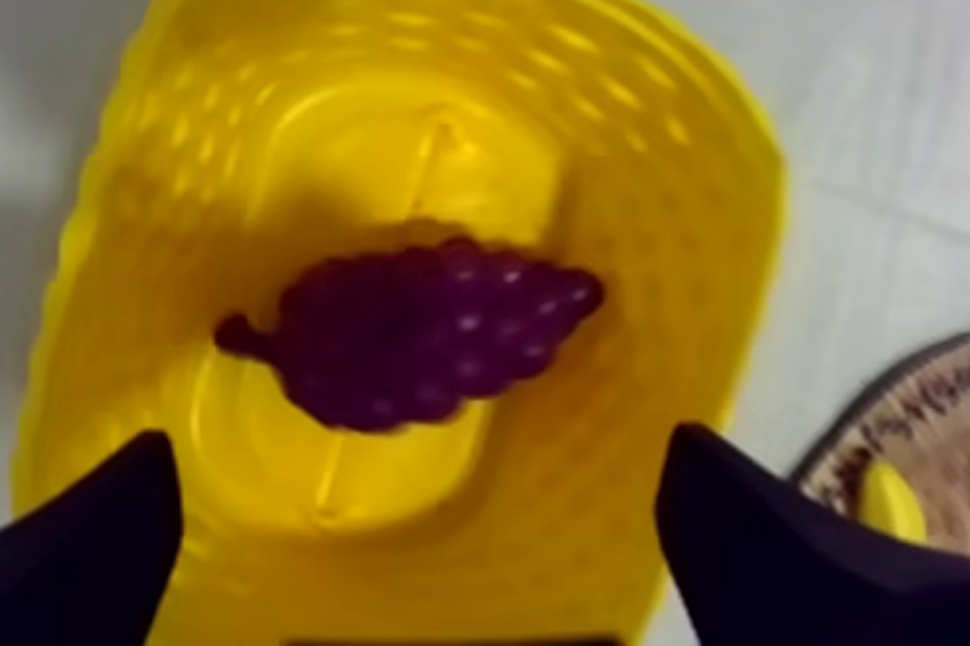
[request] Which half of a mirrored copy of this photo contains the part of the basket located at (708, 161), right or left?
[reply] Left.
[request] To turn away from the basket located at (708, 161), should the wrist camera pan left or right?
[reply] Left.
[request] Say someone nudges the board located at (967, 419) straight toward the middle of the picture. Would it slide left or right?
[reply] Left.
